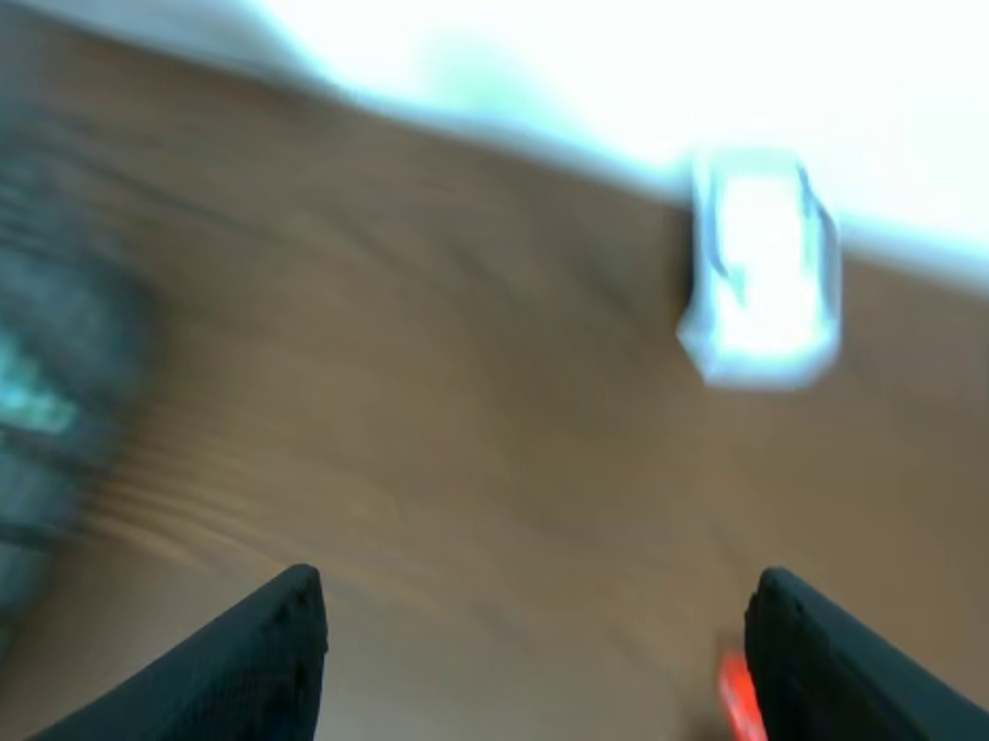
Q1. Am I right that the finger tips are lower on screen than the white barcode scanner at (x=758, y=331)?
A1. yes

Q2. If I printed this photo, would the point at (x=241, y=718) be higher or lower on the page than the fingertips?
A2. lower

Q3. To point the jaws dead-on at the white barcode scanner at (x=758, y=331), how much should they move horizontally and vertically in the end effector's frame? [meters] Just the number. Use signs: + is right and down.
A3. [0.149, 0.106]

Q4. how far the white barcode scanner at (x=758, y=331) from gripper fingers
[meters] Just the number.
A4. 0.388

